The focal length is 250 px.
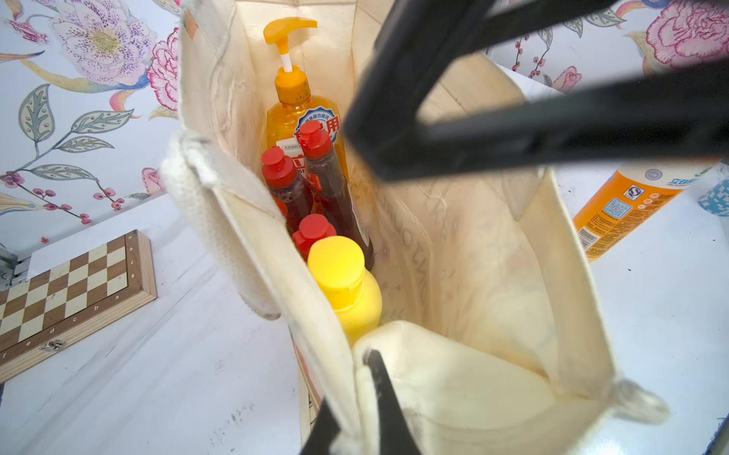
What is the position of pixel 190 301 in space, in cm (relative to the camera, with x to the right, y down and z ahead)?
(-25.1, 11.1, 37.6)

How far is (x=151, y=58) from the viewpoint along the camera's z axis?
1.353 ft

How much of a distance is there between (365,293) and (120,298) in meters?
0.407

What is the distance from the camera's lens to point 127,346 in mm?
345

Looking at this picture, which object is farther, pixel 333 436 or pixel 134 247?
pixel 134 247

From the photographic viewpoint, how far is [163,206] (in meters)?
0.492

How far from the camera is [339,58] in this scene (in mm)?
279

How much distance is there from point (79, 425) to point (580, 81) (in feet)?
3.490

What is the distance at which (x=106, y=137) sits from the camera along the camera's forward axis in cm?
44.1

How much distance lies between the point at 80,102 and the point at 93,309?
0.988 ft

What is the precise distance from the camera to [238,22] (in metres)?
0.227

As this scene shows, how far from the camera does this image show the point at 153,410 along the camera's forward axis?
0.301 metres

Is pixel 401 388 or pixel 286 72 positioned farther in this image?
pixel 286 72

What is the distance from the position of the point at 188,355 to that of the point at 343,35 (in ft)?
1.337

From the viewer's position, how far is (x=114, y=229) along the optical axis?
0.469 meters

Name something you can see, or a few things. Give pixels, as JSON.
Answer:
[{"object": "shopping bag", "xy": [552, 243]}]

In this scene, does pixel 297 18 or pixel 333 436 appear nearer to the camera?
pixel 333 436

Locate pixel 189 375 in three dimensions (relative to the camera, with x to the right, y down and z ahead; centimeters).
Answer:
(-21.5, 18.1, 32.0)
